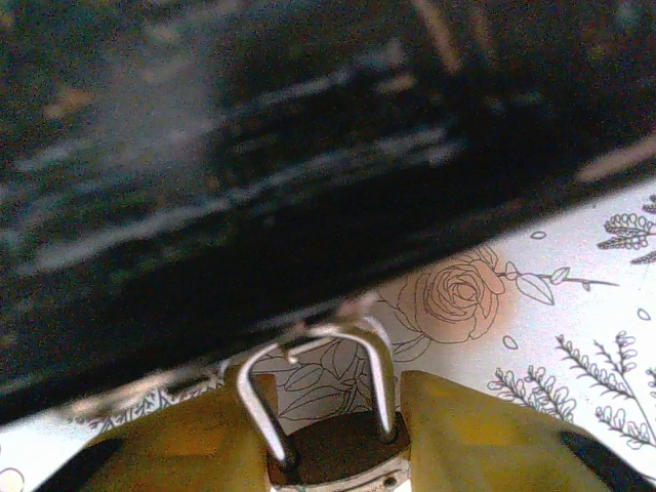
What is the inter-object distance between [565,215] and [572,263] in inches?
0.52

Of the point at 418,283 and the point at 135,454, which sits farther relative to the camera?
the point at 418,283

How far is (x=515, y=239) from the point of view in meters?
0.107

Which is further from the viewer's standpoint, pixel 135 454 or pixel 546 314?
pixel 546 314

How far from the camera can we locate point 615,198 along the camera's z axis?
10.8 centimetres

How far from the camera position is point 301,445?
94 mm

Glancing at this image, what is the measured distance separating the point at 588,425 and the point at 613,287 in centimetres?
3.8

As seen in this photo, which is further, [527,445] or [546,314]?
[546,314]

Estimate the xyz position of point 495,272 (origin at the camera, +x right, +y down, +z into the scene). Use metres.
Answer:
(0.044, 0.007, 0.107)

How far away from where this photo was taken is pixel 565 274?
0.108m

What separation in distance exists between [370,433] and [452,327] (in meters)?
0.034

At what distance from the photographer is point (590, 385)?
0.107 metres

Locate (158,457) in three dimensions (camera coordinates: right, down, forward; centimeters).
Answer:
(-2.6, 3.2, 6.0)

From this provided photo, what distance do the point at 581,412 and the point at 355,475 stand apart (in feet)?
0.215

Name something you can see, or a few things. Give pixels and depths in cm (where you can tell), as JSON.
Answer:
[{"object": "painted tin", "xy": [256, 154]}, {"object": "padlock", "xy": [338, 453], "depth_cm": 9.1}]

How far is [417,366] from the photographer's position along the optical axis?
0.106 meters

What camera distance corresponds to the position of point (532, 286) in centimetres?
10.7

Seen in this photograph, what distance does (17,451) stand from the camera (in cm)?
10.3
